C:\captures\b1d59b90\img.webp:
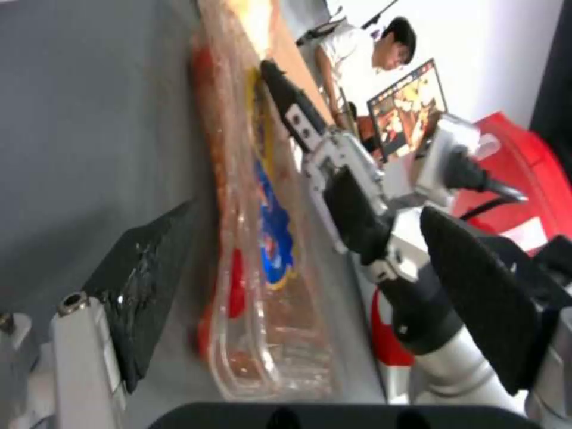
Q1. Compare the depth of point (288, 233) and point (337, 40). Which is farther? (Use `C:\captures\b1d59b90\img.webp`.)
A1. Point (337, 40).

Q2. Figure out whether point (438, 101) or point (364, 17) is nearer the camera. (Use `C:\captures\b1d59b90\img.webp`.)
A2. Point (438, 101).

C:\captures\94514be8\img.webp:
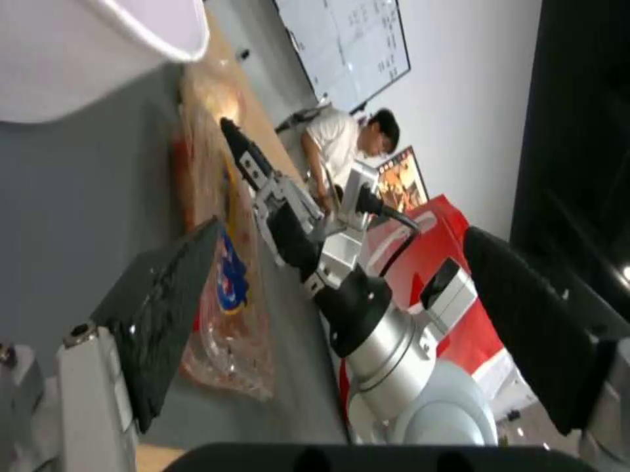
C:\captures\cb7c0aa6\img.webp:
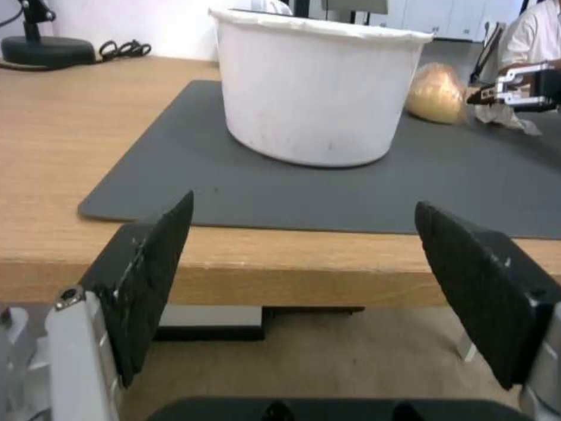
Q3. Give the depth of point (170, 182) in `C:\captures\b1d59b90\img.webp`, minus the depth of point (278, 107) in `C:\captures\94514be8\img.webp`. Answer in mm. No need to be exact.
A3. -3161 mm.

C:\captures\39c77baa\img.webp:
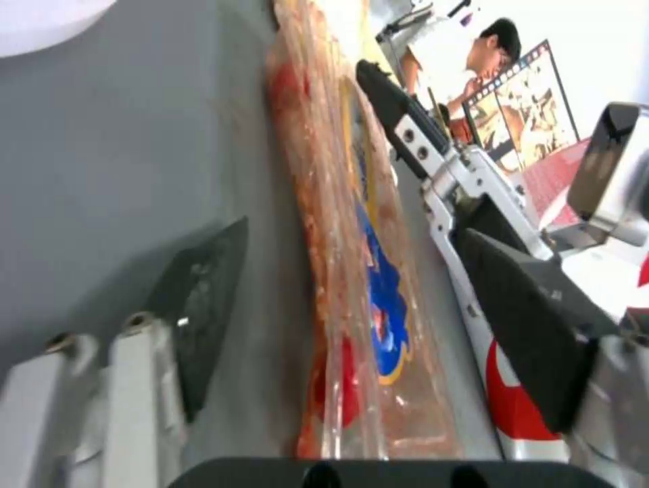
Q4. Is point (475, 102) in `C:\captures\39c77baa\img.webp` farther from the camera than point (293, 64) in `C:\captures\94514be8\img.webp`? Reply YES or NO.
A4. NO.

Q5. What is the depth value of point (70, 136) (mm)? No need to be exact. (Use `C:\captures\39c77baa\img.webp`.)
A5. 92 mm.

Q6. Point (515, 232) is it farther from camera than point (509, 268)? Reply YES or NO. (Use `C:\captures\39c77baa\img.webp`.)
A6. YES.

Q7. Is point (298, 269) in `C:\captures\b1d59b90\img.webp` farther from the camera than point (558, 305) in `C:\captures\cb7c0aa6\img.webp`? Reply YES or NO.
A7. YES.

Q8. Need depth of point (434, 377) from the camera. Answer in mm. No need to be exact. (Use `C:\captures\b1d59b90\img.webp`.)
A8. 199 mm.

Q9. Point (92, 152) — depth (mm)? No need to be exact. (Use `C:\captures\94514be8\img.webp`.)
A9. 211 mm.

